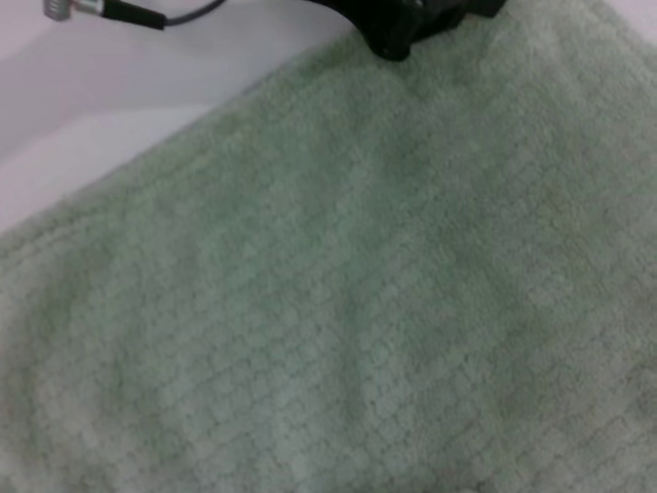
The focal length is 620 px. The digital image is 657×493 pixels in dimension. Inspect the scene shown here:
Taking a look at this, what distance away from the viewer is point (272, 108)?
0.28m

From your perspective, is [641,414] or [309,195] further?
[309,195]

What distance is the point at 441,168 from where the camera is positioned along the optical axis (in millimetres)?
266

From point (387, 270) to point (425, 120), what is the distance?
0.234ft

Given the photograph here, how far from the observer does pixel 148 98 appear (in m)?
0.31

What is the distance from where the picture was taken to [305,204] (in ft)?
0.88

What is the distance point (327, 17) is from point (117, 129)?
117 mm

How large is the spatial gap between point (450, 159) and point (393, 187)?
2.7 cm

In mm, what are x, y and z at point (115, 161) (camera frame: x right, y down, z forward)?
(-104, -41, 295)

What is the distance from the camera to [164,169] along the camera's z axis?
0.917 feet

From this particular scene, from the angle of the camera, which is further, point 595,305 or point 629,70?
point 629,70

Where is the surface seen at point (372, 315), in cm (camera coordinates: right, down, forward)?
(1.5, 2.7, 24.9)

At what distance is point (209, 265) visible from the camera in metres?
0.26

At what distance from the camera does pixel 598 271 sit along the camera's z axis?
245 mm

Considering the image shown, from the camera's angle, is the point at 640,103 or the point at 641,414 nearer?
the point at 641,414

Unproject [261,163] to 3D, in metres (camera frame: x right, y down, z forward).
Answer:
(-0.033, -0.038, 0.277)

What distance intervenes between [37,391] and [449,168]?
19.2 centimetres

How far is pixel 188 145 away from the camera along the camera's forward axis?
0.28m

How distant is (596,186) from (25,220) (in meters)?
0.24

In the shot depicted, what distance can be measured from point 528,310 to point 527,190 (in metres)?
0.05

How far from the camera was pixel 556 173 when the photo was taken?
26.0cm
